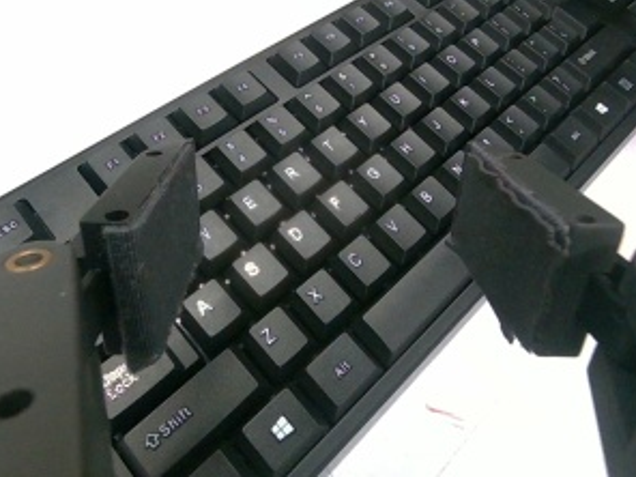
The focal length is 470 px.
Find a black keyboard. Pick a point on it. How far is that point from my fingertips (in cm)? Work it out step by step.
Where the fingertips would meet: pixel (317, 199), depth ≈ 10.8 cm
Black keyboard: pixel (518, 56), depth ≈ 20.8 cm
Ahead = object depth - fingertip depth = 20.8 - 10.8 = 10.0 cm
Right of the fingertips ≈ 9.5 cm
Down from the fingertips ≈ -6.8 cm
Total distance = √(ahead² + right² + down²) = √(10.0² + 9.5² + (-6.8)²) = 15.4 cm
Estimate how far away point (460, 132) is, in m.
0.183
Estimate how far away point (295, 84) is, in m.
0.187
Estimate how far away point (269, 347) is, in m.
0.136
